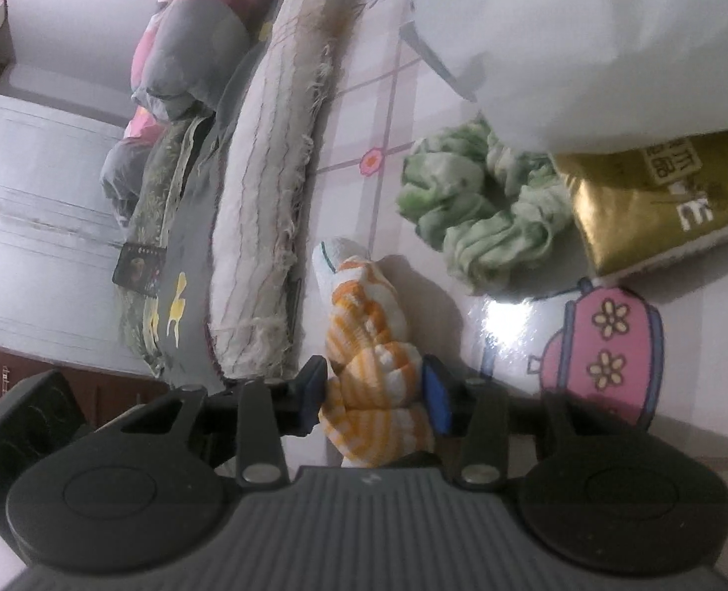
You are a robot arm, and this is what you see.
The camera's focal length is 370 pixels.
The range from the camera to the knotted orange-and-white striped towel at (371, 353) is 13 centimetres.
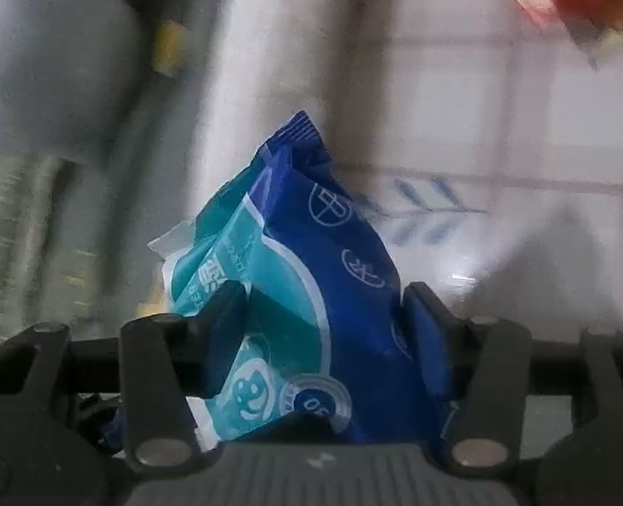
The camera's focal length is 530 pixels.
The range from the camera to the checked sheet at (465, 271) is 24 centimetres.
